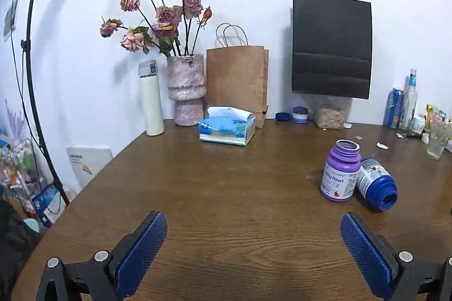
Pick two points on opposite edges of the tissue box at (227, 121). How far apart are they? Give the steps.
True size ~ 10.0 cm
Edges: (224, 143), (229, 107)
Apparent size = sqrt((229 - 224)**2 + (143 - 107)**2) = 36 px
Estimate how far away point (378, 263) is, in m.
0.064
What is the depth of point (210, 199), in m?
0.345
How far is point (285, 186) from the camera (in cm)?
38.2
